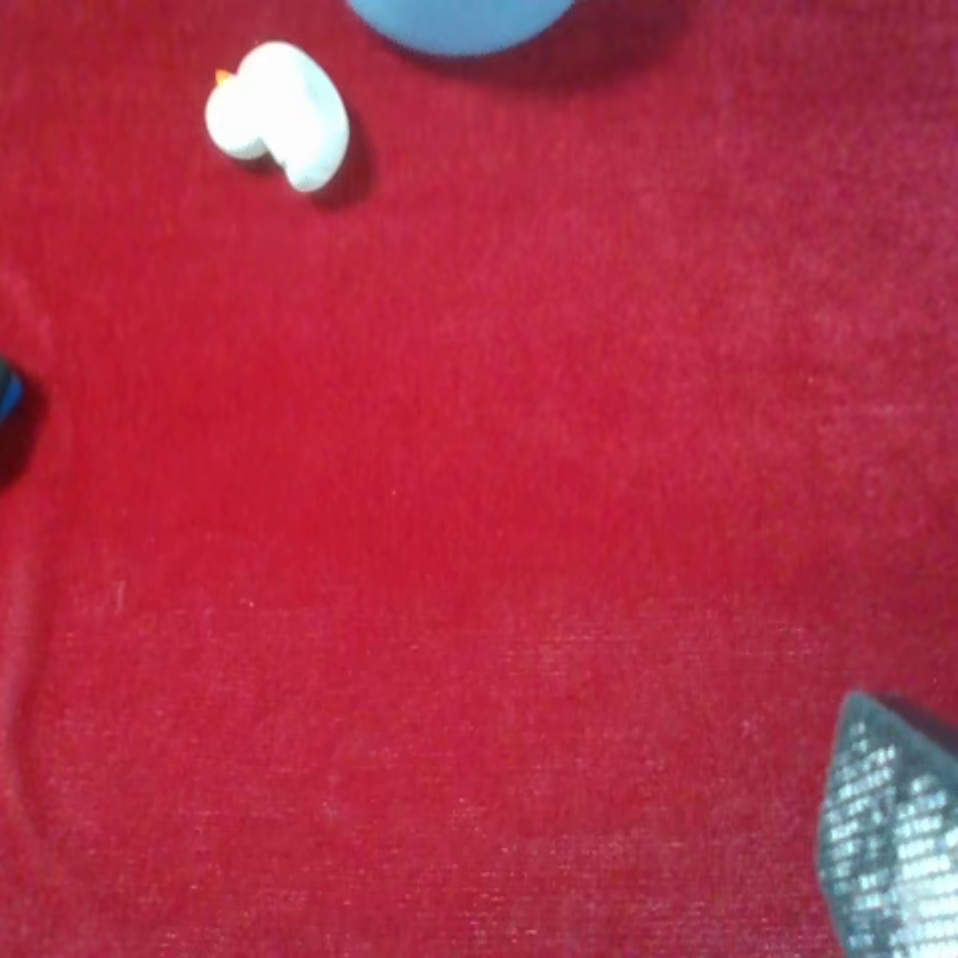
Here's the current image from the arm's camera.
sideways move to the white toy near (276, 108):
Left: 0.7 inches
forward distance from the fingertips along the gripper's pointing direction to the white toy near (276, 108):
13.7 inches
